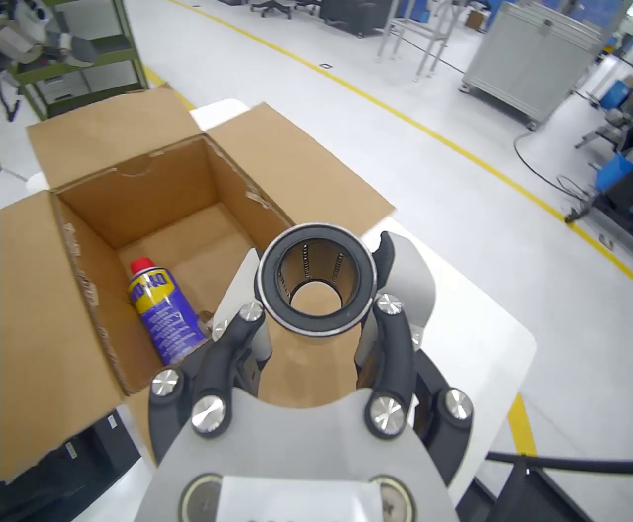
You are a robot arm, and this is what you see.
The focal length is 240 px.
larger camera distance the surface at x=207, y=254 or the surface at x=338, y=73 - the surface at x=338, y=73
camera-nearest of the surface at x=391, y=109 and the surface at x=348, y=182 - the surface at x=348, y=182
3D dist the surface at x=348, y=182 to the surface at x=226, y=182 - 21.0 cm
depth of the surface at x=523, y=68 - 211.4 cm
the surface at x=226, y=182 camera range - 40.3 cm
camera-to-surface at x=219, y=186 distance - 44.7 cm
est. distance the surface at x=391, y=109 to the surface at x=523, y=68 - 152.4 cm
